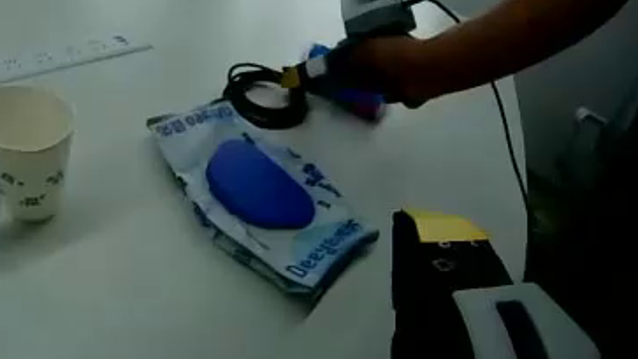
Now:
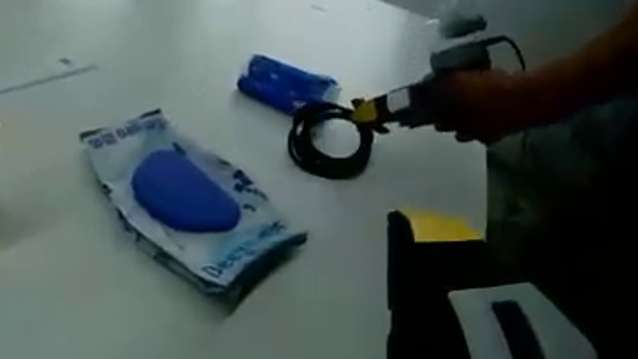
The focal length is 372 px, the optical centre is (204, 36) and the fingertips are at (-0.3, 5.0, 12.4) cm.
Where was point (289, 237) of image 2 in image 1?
[364, 236]
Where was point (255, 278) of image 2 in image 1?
[332, 277]
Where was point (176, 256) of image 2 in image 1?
[259, 254]
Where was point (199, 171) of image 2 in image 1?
[272, 164]
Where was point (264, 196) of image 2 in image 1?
[336, 192]
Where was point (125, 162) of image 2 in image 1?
[197, 152]
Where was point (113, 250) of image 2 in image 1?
[189, 246]
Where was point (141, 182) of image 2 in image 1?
[215, 174]
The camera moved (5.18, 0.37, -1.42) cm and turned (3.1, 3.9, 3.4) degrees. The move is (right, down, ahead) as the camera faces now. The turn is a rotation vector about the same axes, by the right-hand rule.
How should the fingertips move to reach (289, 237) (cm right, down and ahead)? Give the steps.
Same point in image 1: (364, 236)
Lens distortion: too large to triangulate
Depth by eye ≈ 26.2 cm
Right of the camera ≈ 6.8 cm
Down from the camera ≈ 16.1 cm
From the fingertips = (right, down, depth) - fingertips = (6.8, 16.1, 26.2) - (-0.3, 5.0, 12.4) = (7.1, 11.1, 13.8) cm
Between the fingers? no
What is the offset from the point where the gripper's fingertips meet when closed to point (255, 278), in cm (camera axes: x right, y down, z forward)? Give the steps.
Same point in image 1: (332, 277)
Lens distortion: too large to triangulate
Depth by eye ≈ 23.6 cm
Right of the camera ≈ 3.8 cm
Down from the camera ≈ 18.2 cm
From the fingertips = (right, down, depth) - fingertips = (3.8, 18.2, 23.6) - (-0.3, 5.0, 12.4) = (4.1, 13.2, 11.2) cm
Between the fingers? no
